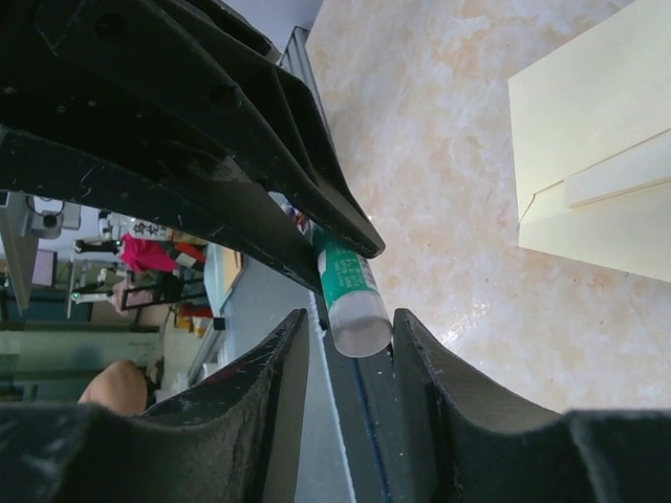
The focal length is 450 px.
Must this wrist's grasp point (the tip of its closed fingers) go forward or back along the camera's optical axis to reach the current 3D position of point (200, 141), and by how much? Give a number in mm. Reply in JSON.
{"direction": "forward", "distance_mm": 27}

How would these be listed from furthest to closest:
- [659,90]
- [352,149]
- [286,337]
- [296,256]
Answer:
[352,149], [659,90], [296,256], [286,337]

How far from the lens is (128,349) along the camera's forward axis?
5.217 meters

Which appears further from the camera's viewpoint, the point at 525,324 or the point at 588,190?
the point at 525,324

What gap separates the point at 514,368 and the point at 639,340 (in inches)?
3.47

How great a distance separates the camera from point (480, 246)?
1.116 feet

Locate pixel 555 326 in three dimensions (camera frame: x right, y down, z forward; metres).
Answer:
(0.138, 0.047, 0.276)

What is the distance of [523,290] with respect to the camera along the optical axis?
0.984ft

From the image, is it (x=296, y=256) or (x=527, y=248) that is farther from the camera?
(x=527, y=248)

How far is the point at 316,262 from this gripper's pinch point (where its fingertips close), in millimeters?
37

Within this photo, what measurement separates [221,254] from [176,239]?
0.149 m

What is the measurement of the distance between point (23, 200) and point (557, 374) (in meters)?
0.918

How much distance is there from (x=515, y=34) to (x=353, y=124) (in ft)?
0.807

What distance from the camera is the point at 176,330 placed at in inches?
187.08

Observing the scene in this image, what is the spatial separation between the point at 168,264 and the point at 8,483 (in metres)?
3.266

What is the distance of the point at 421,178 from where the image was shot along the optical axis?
0.416m

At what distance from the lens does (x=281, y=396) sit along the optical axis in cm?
8.7

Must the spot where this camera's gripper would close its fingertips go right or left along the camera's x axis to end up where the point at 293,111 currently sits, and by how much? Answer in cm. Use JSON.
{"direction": "left", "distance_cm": 2.2}

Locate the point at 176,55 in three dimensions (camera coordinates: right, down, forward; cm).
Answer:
(-4.1, -5.1, 12.0)

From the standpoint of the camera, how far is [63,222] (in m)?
0.928

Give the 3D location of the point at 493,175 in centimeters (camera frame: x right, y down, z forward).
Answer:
(11.9, -5.7, 33.5)

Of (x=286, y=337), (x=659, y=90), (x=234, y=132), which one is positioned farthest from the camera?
(x=659, y=90)

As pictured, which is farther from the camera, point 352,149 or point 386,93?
point 352,149

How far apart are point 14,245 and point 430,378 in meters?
0.905

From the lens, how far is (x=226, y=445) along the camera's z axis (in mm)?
53

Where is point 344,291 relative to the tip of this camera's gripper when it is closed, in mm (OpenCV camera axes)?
(-2, -8, 3)

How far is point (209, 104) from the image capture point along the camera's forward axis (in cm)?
13.2
